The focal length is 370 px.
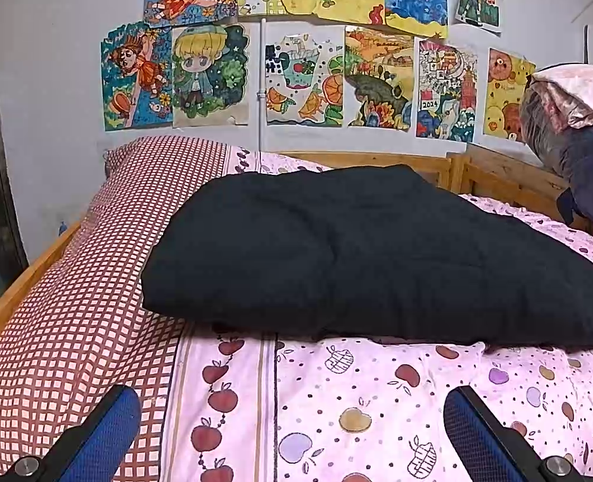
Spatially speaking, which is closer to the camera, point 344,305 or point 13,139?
point 344,305

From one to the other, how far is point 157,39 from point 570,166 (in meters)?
1.226

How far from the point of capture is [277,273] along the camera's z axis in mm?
224

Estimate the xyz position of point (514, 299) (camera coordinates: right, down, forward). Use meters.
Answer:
(0.181, 0.044, 0.261)

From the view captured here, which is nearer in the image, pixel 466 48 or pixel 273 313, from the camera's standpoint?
pixel 273 313

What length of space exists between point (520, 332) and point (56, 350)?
390mm

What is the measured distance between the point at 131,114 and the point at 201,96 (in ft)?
0.803

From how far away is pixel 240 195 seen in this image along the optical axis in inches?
11.54

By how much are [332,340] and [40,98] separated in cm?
133.4

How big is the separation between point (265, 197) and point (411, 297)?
0.452ft

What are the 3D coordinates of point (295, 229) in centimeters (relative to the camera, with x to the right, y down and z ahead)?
(-0.1, -0.8, 25.2)

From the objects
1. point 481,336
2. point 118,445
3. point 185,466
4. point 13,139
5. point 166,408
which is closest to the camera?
point 118,445

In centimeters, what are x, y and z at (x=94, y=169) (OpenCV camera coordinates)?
(-70.2, -26.9, 112.5)

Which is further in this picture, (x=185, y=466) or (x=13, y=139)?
(x=13, y=139)

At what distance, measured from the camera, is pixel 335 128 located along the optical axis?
1.207 meters

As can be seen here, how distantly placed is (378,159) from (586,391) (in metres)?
1.053

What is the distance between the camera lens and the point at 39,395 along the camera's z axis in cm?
19.8

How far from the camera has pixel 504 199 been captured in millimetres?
1024

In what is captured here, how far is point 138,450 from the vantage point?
0.165m

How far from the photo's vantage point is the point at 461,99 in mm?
1213

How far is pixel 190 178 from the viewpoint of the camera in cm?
55.7

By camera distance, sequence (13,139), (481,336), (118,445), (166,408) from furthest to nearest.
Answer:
(13,139) > (481,336) > (166,408) > (118,445)

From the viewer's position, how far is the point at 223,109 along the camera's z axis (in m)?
1.129
